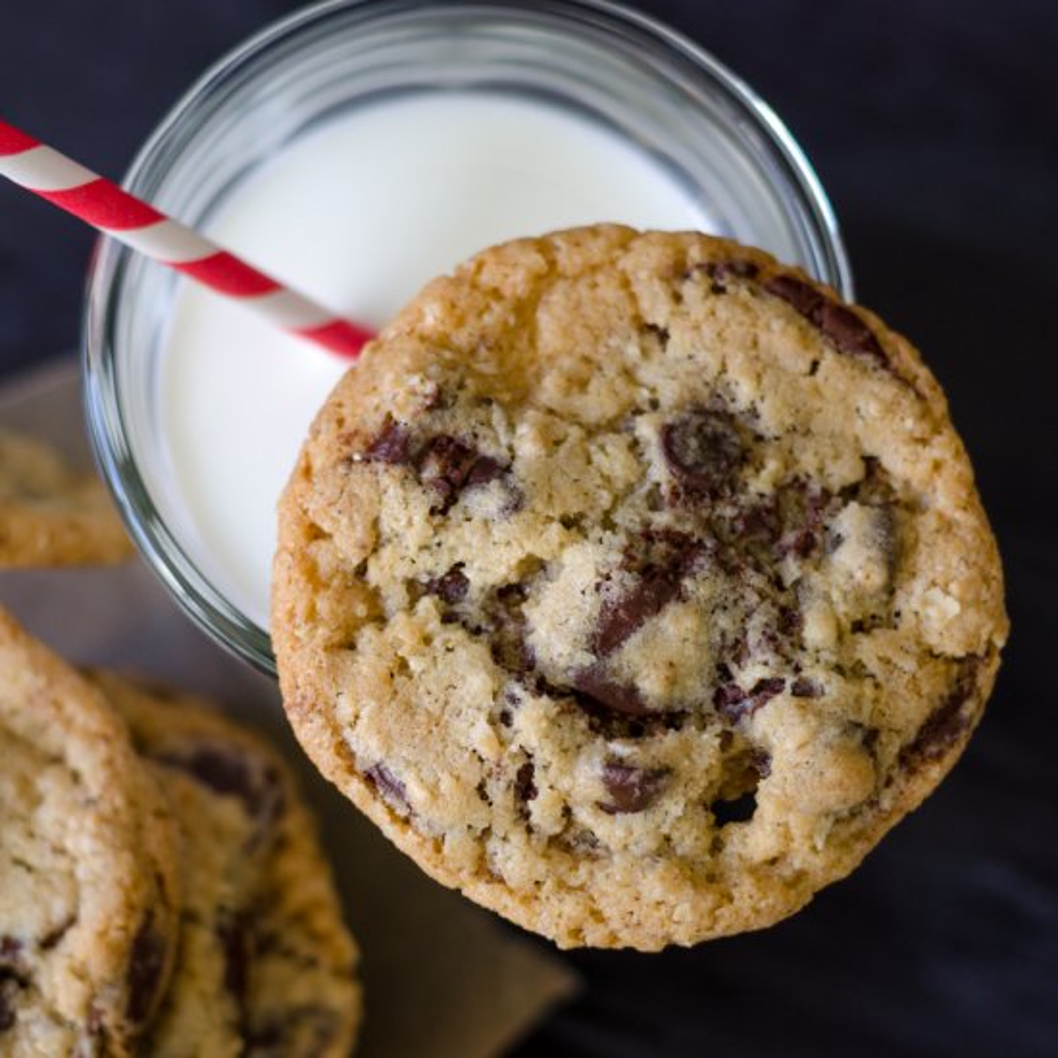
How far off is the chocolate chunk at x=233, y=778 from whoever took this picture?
Depth: 30.7 centimeters.
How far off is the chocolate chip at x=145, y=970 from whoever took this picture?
Depth: 27.5 centimeters.
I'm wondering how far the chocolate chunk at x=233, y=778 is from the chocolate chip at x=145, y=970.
Close to 3.8 centimeters.
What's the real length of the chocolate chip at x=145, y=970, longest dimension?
It's about 1.3 centimeters long.
